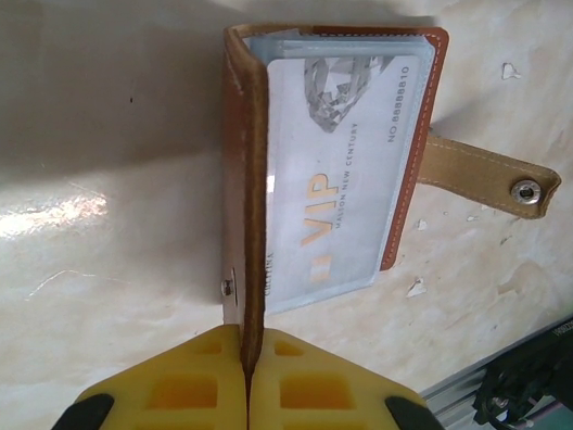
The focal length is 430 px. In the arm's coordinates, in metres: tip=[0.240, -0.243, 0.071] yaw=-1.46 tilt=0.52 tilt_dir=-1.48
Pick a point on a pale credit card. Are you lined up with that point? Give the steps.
Pale credit card: at (334, 169)
Where the gripper would land: (160, 229)
Error right in the image ≈ 0.053 m
Error up in the image ≈ 0.018 m
Image right, in the arm's axes = (cos(yaw), sin(yaw)) = (cos(-1.46), sin(-1.46)) = (0.111, -0.994)
Image up, in the arm's axes = (-sin(yaw), cos(yaw)) = (0.994, 0.111)
Move = error right × image right + error up × image up = 0.053 × (0.111, -0.994) + 0.018 × (0.994, 0.111) = (0.024, -0.051) m
Goal = tip + move = (0.240, -0.243) + (0.024, -0.051) = (0.264, -0.294) m
Length of the move = √(0.024² + (-0.051)²) = 0.056 m
Lined up (within 0.02 m)? 0.056 ≥ 0.02, so no
